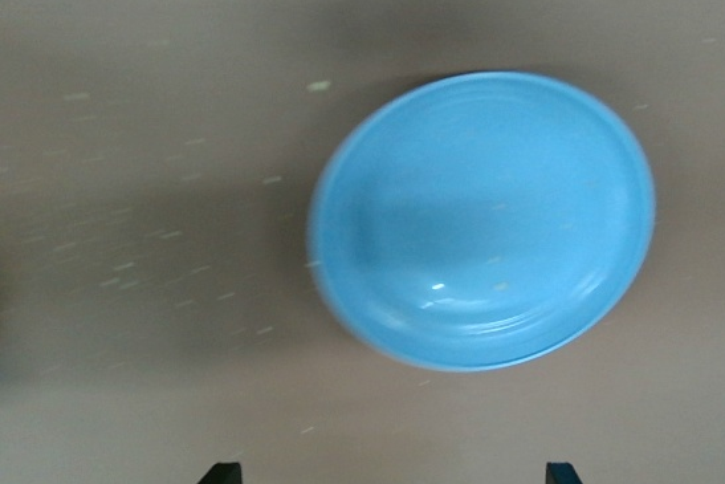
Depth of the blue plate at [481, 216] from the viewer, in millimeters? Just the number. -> 318
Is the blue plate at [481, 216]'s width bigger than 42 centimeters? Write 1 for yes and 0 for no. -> 0
